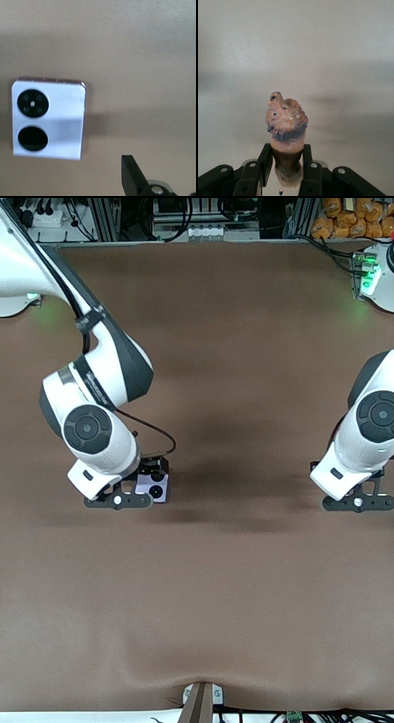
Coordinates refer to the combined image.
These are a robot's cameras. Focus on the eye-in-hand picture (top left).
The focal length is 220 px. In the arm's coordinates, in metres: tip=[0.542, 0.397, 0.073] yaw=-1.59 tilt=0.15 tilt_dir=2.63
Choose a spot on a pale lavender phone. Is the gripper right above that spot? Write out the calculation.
Pale lavender phone: at (60, 114)
Going straight down, the gripper lands at: (65, 127)
Offset right in the image ≈ -0.004 m
Offset up in the image ≈ 0.014 m
Image right, in the arm's axes = (cos(yaw), sin(yaw)) = (cos(-1.59), sin(-1.59)) = (-0.019, -1.000)
Image up, in the arm's axes = (-sin(yaw), cos(yaw)) = (1.000, -0.019)
Move = offset right × image right + offset up × image up = -0.004 × (-0.019, -1.000) + 0.014 × (1.000, -0.019) = (0.014, 0.004) m
Target = tip + move = (0.542, 0.397) + (0.014, 0.004) = (0.556, 0.401) m
Length of the move = √(0.014² + 0.004²) = 0.015 m
Lined up (within 0.02 m)? 0.015 < 0.02, so yes
